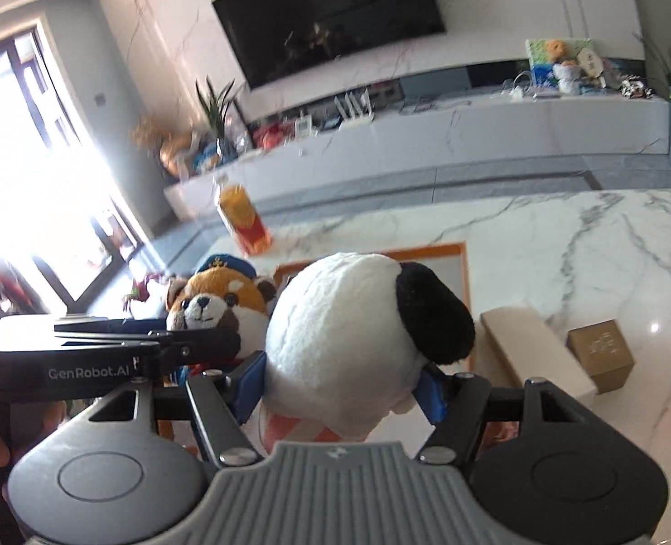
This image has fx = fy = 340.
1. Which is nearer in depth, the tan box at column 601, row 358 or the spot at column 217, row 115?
I'd say the tan box at column 601, row 358.
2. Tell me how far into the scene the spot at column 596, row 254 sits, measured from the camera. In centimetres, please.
That's 36.4 centimetres.
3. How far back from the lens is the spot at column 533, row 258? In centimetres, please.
The depth is 40.7 centimetres.
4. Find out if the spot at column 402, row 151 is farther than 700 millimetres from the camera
yes
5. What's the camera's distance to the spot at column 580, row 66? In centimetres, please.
The camera is 112.9 centimetres from the spot at column 580, row 66.
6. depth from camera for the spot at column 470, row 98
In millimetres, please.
The camera is 1511 millimetres from the spot at column 470, row 98.
